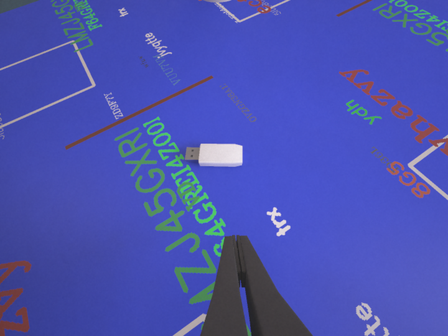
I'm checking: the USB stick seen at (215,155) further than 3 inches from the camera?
yes
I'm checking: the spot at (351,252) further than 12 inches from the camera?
no
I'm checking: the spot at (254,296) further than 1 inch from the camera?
yes
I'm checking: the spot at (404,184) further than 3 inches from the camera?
yes
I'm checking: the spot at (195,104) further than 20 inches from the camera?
no
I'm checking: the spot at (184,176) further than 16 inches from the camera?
no
